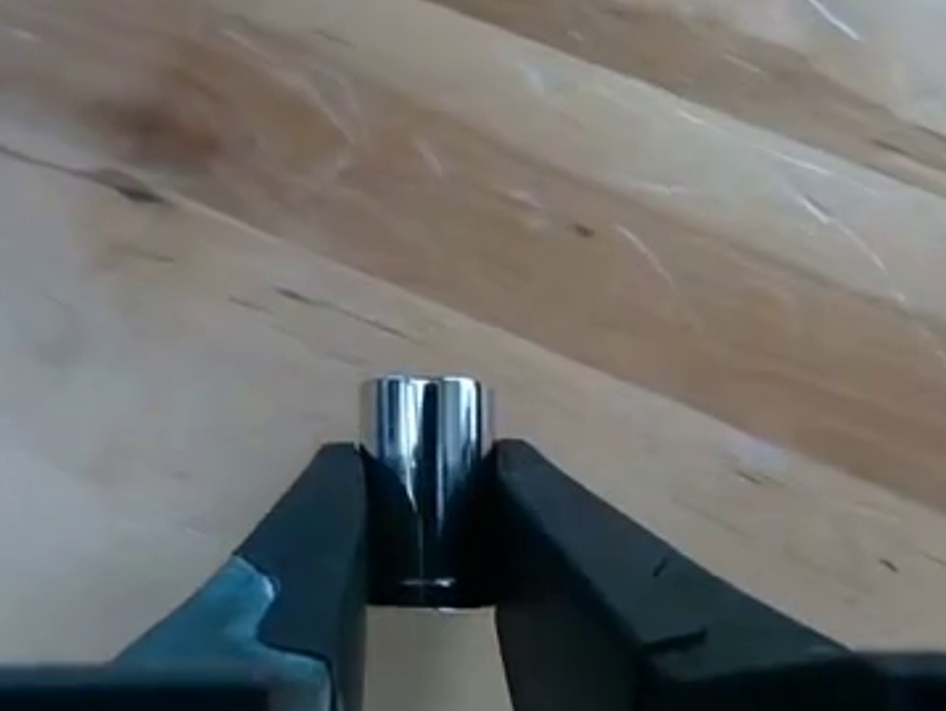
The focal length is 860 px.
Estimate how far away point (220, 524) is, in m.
0.121
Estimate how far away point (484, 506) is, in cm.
9.7
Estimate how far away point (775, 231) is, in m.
0.125
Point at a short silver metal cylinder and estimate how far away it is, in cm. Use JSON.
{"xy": [424, 411], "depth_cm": 10.1}
